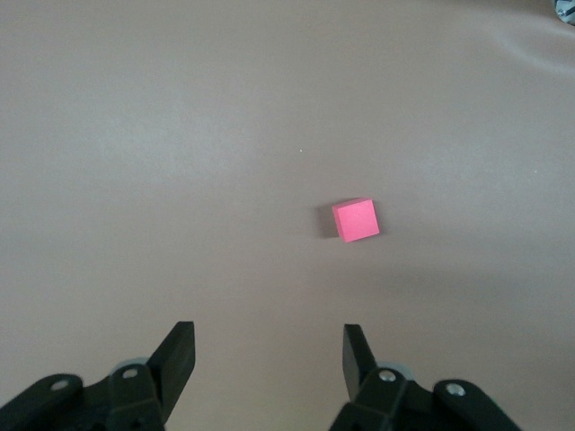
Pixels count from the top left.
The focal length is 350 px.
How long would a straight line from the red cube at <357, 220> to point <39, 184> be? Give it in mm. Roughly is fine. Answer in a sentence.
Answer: I'd say 564 mm.
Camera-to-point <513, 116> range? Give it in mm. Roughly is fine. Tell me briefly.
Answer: Estimated at 623 mm.
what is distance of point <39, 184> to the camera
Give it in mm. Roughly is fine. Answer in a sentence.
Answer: Its depth is about 618 mm.
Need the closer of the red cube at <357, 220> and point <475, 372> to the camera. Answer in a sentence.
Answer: The red cube at <357, 220> is in front.
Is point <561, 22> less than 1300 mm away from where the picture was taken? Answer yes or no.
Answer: Yes.
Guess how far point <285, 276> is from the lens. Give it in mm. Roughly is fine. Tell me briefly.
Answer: 647 mm, roughly.
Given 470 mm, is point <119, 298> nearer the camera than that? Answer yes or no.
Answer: No.
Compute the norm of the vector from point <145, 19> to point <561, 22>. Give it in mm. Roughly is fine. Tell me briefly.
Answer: 721 mm or so.
